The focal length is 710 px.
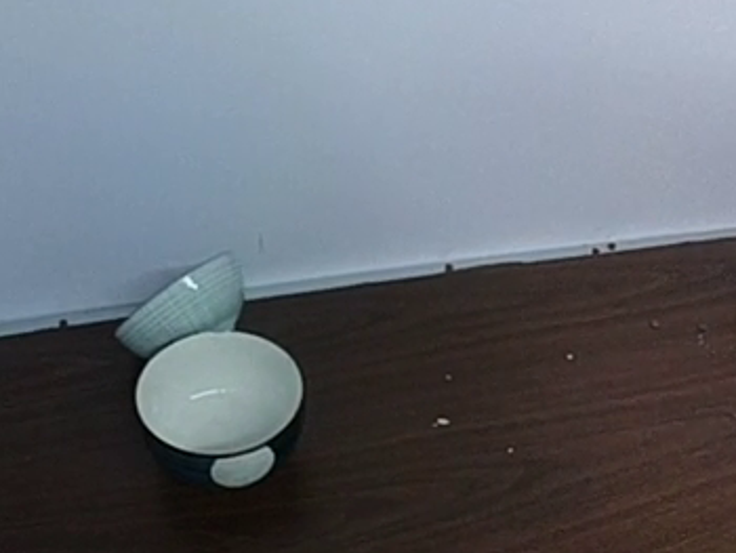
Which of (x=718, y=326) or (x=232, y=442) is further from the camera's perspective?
(x=718, y=326)

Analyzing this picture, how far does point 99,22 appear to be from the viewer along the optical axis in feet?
1.573

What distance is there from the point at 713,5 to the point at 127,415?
0.657 m

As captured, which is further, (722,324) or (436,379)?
(722,324)

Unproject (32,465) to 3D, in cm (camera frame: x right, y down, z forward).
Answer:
(-24.1, 13.4, 45.7)

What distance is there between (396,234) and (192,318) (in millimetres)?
244

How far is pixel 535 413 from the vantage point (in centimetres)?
52.9

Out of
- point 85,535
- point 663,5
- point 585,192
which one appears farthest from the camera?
point 585,192

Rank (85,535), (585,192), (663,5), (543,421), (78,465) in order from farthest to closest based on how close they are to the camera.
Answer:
(585,192), (663,5), (543,421), (78,465), (85,535)

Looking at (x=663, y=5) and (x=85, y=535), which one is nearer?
(x=85, y=535)

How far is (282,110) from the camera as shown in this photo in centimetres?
56.8

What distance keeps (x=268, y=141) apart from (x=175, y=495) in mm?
294

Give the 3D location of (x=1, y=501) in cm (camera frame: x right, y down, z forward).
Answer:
(-25.5, 15.3, 42.8)

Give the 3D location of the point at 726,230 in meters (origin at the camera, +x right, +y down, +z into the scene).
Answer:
(0.438, -0.061, 0.793)

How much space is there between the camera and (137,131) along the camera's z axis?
53.9cm

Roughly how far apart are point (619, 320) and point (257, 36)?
0.401 metres

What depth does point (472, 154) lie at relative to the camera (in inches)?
25.38

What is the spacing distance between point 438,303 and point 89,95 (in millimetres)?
346

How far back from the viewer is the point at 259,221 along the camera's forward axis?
62.1cm

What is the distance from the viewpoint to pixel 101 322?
1.931 ft

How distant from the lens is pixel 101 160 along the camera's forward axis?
54.3 centimetres

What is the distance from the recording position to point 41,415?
498 mm

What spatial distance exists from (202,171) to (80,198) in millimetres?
106
